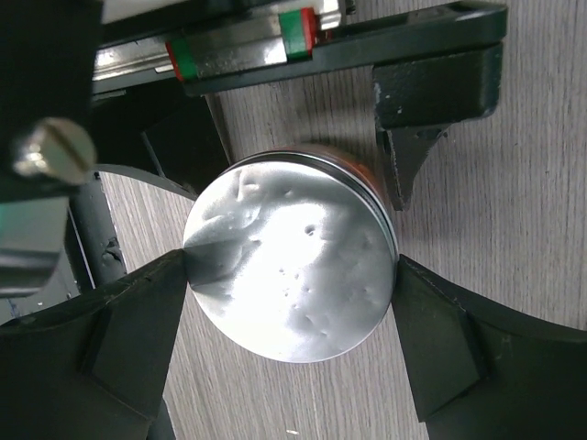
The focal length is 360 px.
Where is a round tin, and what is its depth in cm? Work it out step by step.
Pixel: (290, 247)
Edge pixels: (190, 283), (392, 230)
Apparent size = √((392 − 190)² + (283 − 230)²) = 209 px
Real size ≈ 8.1 cm
Depth = focal length × real size / apparent size = 360 × 8.1 / 209 = 14.0 cm
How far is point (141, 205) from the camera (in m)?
0.22
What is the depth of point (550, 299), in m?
0.19
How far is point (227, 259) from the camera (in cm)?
13.6
